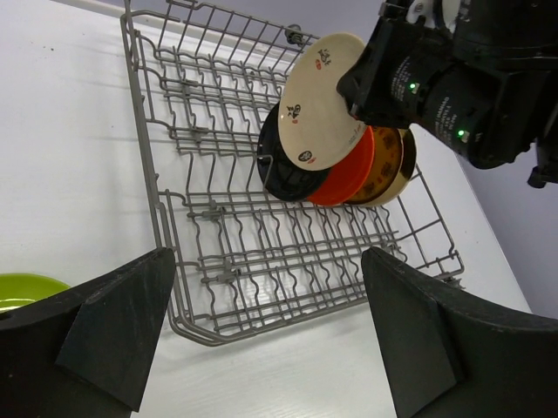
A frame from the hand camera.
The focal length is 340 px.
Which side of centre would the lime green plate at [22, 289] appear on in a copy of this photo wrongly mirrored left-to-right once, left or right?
right
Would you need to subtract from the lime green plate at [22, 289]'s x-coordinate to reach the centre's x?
no
